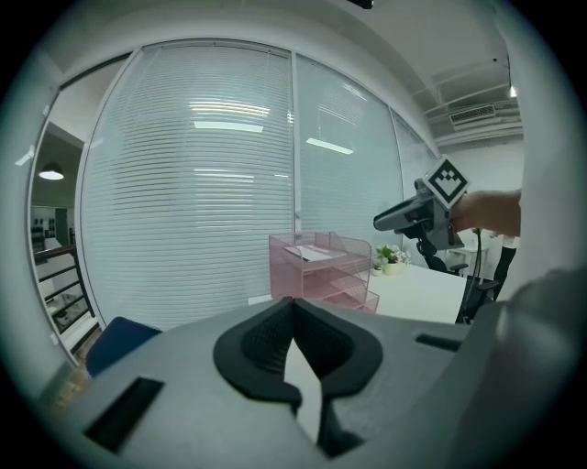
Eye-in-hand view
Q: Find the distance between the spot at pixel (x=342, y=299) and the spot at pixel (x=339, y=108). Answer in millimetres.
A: 1184
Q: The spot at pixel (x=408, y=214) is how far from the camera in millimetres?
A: 206
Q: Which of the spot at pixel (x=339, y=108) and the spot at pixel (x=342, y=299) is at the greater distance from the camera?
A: spot at pixel (x=339, y=108)
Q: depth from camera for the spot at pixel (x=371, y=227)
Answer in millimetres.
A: 913
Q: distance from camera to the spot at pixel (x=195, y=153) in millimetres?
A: 474
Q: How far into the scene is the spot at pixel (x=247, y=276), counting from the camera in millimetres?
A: 596
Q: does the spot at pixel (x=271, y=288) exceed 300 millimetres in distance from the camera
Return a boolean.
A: True
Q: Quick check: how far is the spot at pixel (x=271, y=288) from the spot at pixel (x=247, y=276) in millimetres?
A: 126
